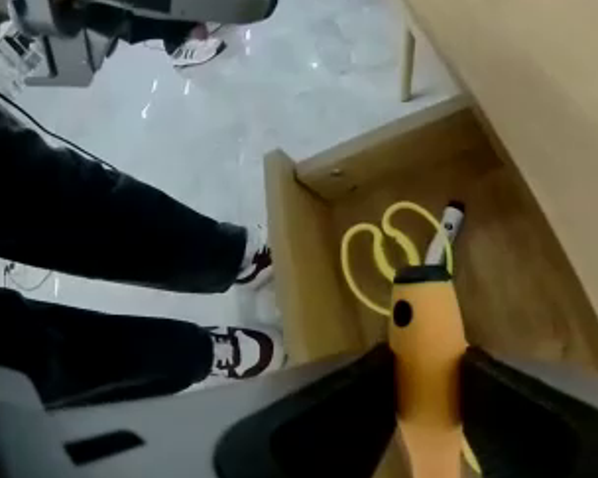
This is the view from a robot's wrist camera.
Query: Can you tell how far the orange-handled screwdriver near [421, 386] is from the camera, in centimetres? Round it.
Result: 10
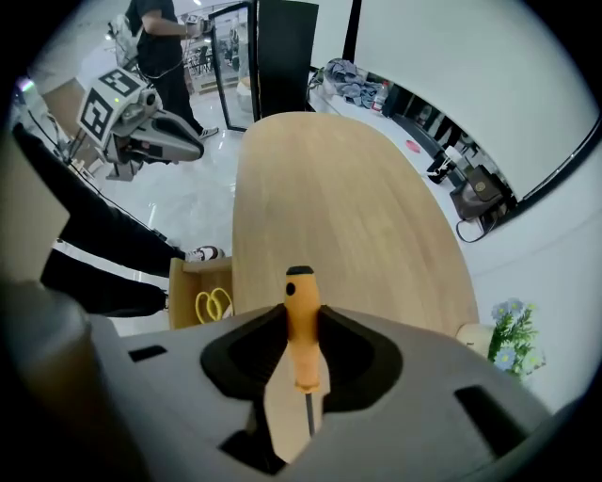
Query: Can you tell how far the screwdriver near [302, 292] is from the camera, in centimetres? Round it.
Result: 10
